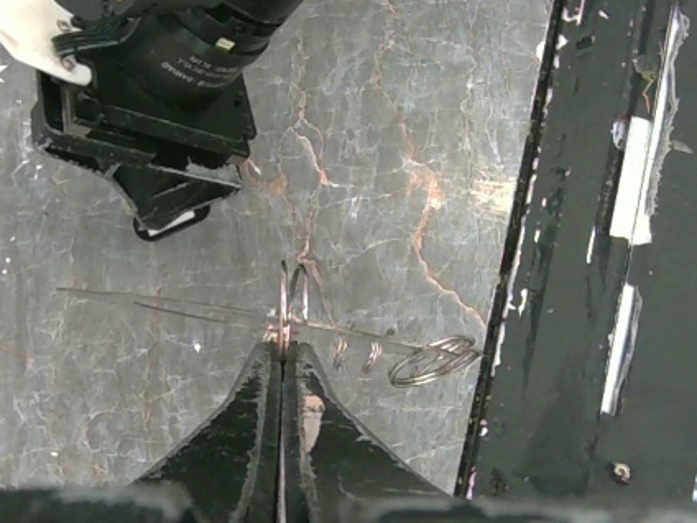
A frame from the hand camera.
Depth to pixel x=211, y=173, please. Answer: 13.1 inches
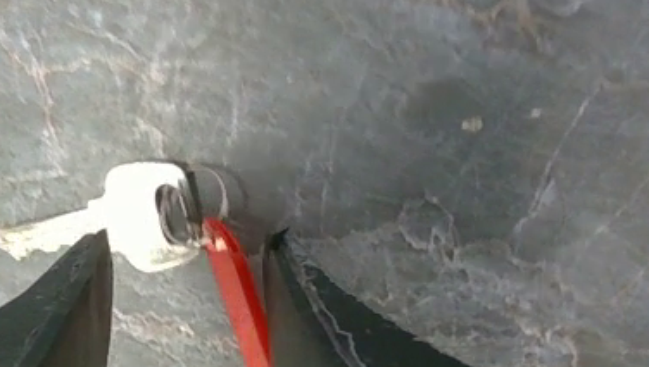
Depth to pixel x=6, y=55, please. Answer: 6.4 inches
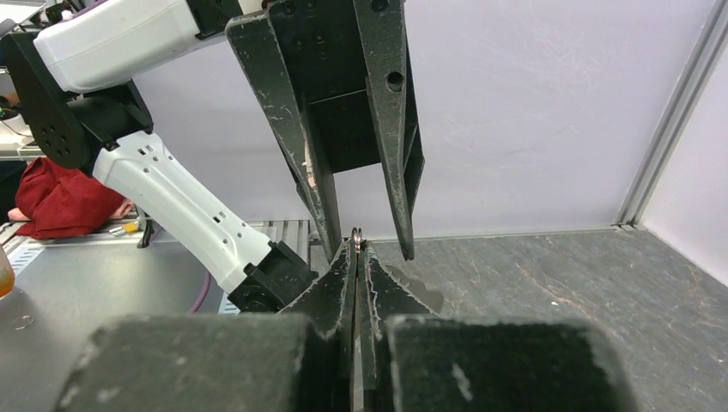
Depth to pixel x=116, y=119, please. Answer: 14.8 inches
